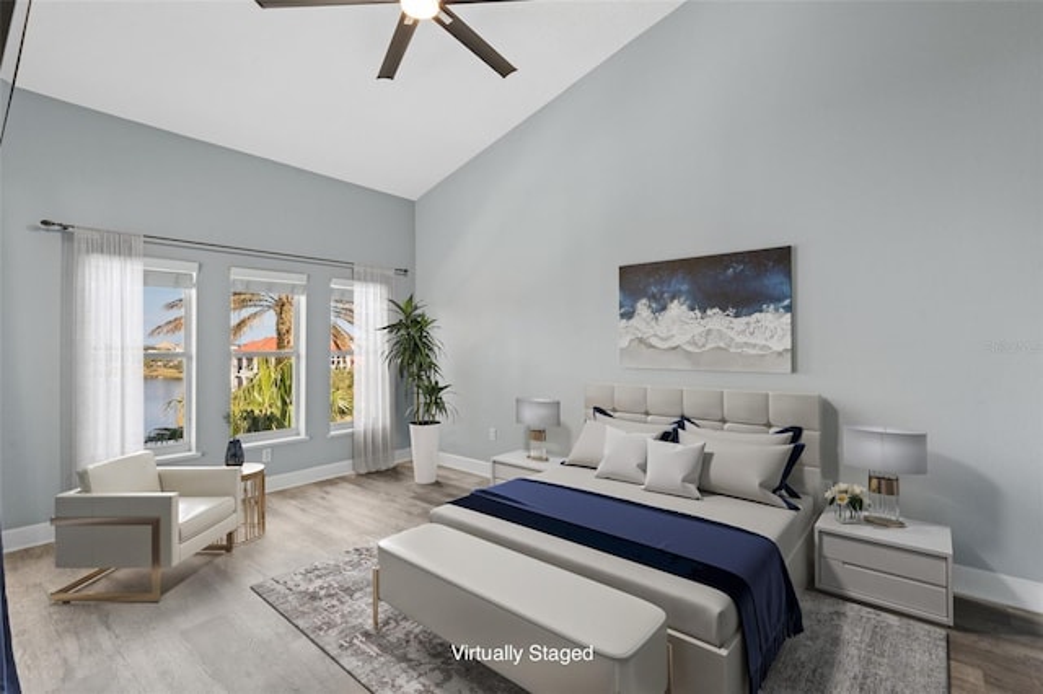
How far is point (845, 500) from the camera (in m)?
3.06
